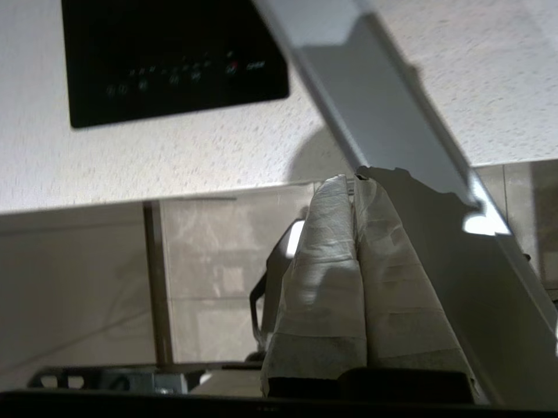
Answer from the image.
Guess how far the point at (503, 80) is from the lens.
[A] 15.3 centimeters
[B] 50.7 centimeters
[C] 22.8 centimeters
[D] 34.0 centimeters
D
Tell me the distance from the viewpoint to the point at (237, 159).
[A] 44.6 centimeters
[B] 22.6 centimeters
A
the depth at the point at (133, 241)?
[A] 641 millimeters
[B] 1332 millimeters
B
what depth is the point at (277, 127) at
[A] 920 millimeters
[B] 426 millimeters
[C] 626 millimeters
B
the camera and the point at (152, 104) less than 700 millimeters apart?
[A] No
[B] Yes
B
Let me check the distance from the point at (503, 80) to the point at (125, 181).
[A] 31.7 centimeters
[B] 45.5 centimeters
B
